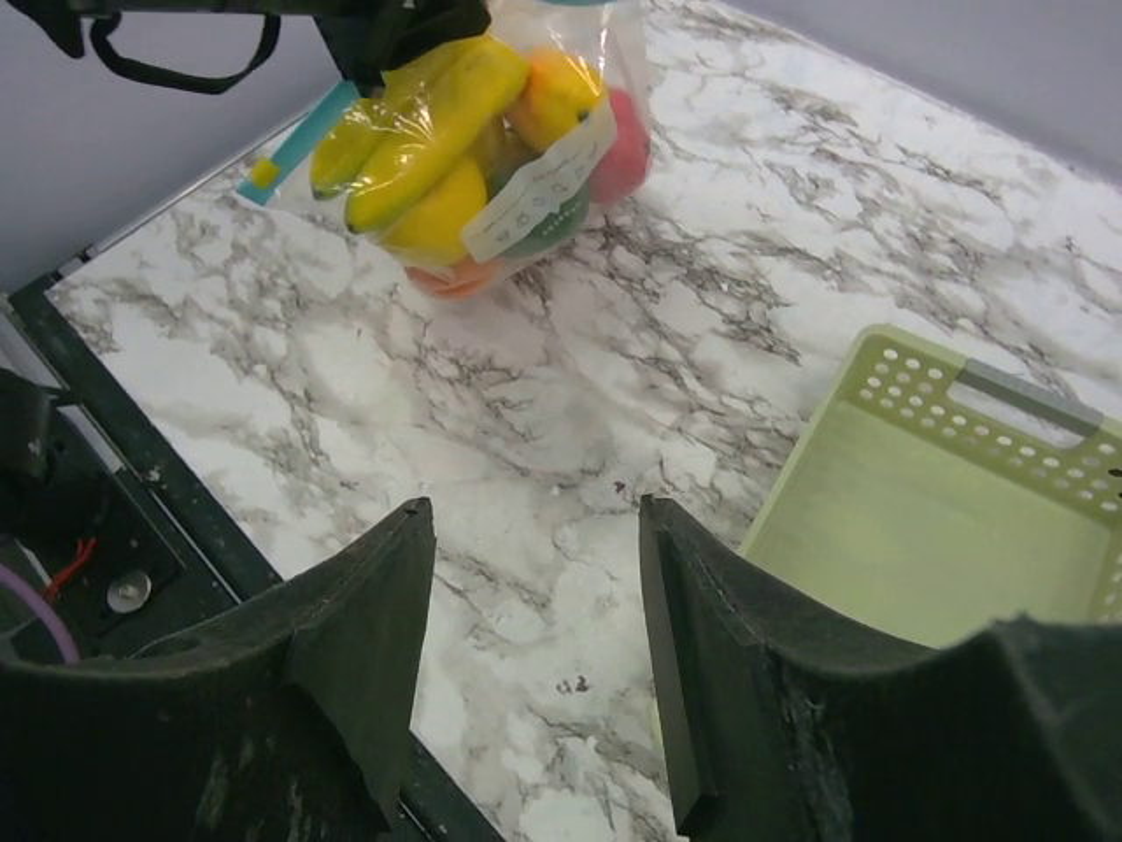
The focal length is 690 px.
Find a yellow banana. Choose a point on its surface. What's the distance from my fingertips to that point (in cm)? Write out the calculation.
Where the fingertips would meet: at (539, 516), depth ≈ 14.9 cm
Yellow banana: at (477, 88), depth ≈ 37.4 cm
Forward = object depth − fingertip depth = 37.4 − 14.9 = 22.5 cm
Right of the fingertips ≈ -4.3 cm
Down from the fingertips ≈ -20.4 cm
Distance = √(forward² + right² + down²) = √(22.5² + (-4.3)² + (-20.4)²) = 30.7 cm
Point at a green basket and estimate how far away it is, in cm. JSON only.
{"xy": [930, 518], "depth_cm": 46.3}
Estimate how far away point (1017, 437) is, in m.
0.44
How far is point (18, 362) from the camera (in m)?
0.59
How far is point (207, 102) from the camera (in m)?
0.68
